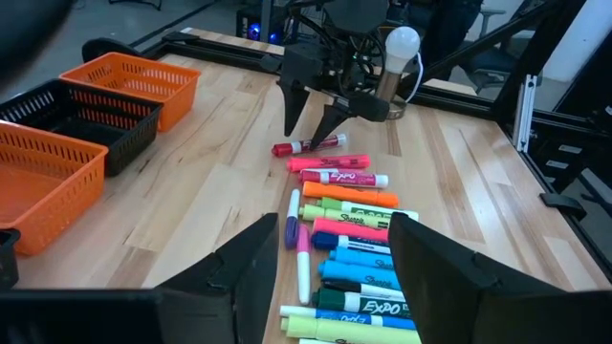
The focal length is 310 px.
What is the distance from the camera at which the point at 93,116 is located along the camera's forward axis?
42.4cm

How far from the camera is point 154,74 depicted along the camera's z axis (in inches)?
19.57

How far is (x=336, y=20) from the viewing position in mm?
313

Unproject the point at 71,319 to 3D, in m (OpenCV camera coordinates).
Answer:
(-0.027, 0.017, 0.035)

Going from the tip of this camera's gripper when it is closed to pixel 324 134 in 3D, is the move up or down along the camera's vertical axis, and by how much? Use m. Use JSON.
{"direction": "up", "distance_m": 0.074}

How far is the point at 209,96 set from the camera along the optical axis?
0.55m

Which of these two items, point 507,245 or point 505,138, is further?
point 505,138

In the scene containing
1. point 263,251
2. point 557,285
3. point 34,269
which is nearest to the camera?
point 263,251

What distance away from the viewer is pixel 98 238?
0.30m

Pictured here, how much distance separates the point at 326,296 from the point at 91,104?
397 millimetres

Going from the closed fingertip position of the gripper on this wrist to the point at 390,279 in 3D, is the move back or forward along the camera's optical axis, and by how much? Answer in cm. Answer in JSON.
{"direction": "forward", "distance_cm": 18.6}

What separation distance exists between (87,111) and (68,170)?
0.13 metres

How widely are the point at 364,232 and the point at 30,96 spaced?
435mm

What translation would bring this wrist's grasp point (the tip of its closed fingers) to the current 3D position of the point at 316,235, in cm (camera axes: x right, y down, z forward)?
(-0.2, 4.5, 21.7)

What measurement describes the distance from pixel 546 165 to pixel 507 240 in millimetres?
437

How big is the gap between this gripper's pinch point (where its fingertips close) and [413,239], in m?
0.03

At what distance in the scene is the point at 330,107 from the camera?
0.39 m

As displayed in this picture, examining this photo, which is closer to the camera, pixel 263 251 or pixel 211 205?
pixel 263 251

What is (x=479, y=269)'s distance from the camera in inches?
2.62

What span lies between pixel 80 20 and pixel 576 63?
15.687ft

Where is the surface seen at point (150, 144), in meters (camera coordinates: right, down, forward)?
(-0.214, -0.041, 0.418)

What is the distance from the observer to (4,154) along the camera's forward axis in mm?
335

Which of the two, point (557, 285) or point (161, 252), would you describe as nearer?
point (161, 252)

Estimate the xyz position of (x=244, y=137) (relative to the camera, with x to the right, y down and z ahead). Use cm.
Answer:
(-9.6, -5.7, 46.8)

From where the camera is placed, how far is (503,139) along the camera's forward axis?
0.61 metres

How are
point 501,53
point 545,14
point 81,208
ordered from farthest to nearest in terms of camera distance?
1. point 501,53
2. point 545,14
3. point 81,208

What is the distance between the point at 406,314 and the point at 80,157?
1.173 feet
